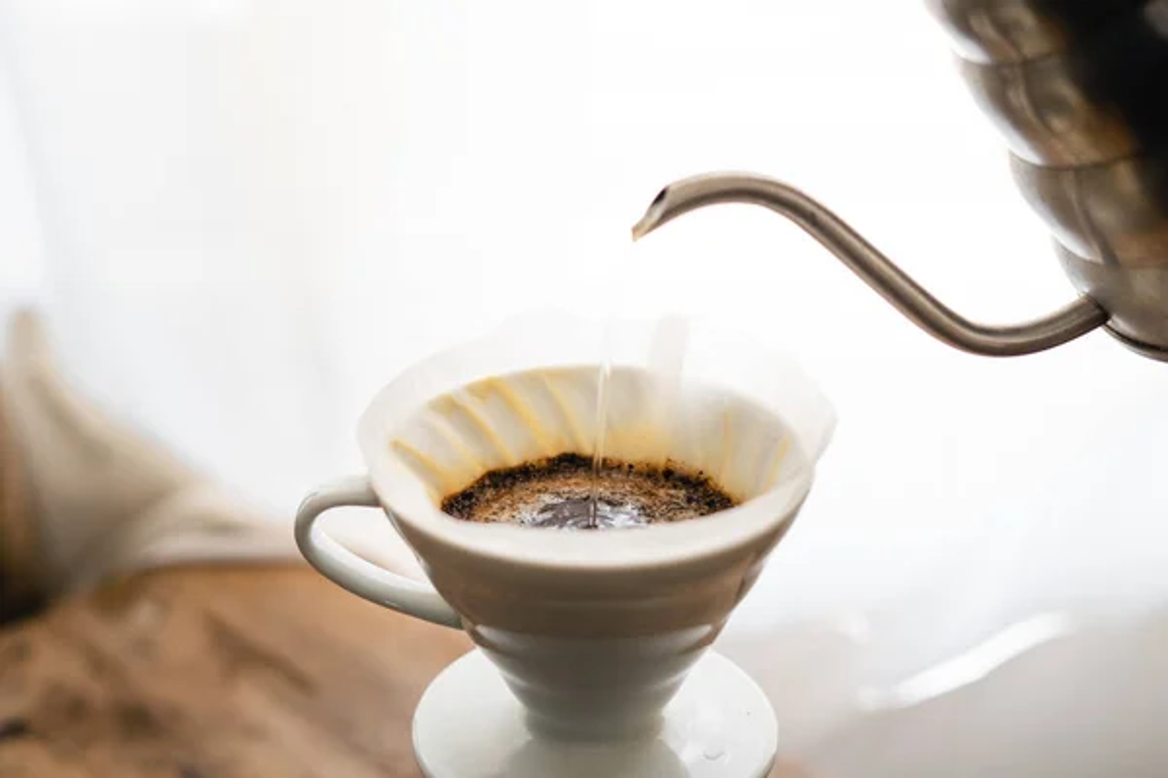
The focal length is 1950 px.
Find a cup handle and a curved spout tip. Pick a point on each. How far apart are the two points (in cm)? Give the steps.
Cup handle: at (355, 565), depth ≈ 51.6 cm
Curved spout tip: at (871, 263), depth ≈ 47.6 cm
Offset across the image ≈ 15.1 cm
Depth offset = 51.6 - 47.6 = 4.0 cm
Total distance = √(offset across the image² + depth offset²) = √(15.1² + 4.0²) = 15.6 cm
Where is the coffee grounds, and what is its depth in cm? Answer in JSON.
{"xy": [575, 496], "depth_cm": 51.7}
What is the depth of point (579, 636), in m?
0.457
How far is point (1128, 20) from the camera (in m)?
0.449
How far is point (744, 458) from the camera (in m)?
0.501
